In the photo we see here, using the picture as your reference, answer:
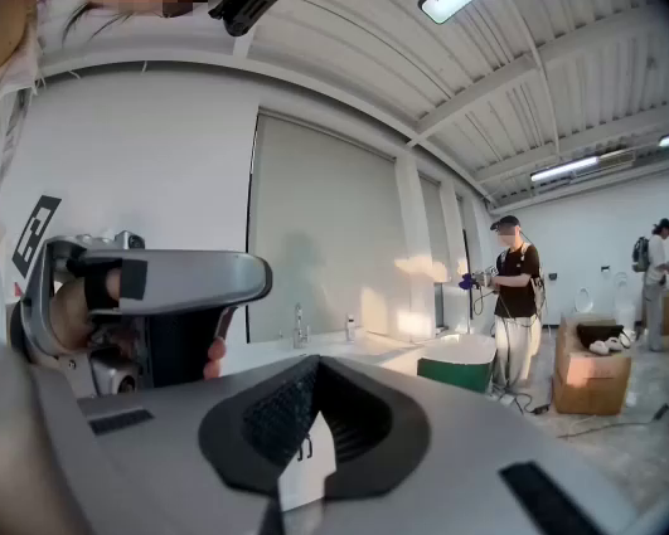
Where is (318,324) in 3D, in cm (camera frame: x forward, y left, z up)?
(124.4, 10.9, -38.1)

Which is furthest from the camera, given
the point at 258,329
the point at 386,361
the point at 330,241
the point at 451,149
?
the point at 451,149

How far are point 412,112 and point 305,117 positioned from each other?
3.744 feet

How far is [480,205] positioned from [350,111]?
294.7 cm

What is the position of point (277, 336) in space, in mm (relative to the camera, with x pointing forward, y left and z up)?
(1088, 341, -421)

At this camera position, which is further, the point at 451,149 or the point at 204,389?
the point at 451,149

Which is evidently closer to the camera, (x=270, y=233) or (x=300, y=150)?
(x=270, y=233)

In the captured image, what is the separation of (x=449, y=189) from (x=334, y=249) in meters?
2.099

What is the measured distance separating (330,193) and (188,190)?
3.208 ft

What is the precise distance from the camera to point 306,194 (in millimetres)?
1311

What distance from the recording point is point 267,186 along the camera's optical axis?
116.1 centimetres

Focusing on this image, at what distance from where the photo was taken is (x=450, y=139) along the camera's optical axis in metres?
1.925

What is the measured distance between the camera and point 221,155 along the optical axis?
2.900 feet

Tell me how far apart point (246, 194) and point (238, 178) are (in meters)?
0.106

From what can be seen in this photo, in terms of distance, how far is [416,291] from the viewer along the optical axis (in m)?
1.746

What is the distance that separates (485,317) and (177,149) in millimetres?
4043

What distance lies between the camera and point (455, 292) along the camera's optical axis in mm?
2244

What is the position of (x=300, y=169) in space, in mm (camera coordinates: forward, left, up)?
(1308, 249, 731)

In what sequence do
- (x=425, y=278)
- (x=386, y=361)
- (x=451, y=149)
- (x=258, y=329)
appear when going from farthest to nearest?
(x=451, y=149) > (x=425, y=278) > (x=258, y=329) > (x=386, y=361)

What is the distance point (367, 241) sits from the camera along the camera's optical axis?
156.1cm

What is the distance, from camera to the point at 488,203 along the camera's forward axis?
315.1 cm

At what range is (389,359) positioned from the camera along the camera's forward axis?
28.36 inches
